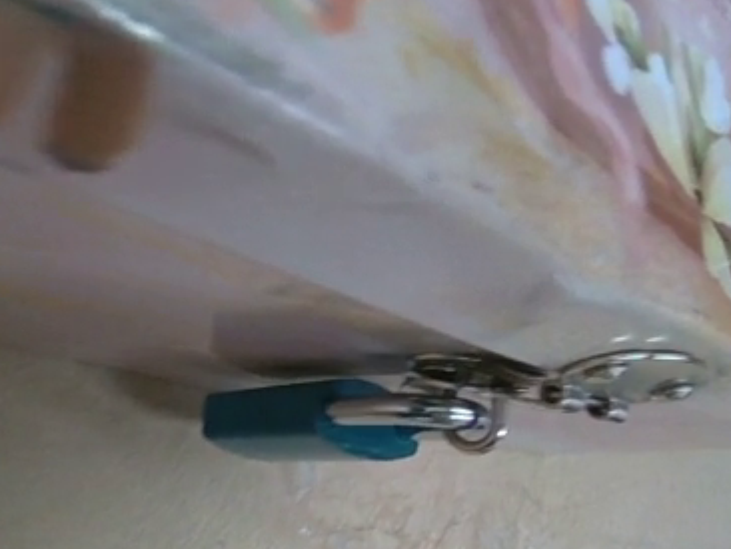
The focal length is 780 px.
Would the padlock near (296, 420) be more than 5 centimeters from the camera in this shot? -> yes
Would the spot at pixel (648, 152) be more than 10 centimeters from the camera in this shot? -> no
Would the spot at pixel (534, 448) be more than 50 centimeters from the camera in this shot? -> no
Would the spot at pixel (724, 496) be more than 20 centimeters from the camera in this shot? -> yes
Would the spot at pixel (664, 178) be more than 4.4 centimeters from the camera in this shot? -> yes
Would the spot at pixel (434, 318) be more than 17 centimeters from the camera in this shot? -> no
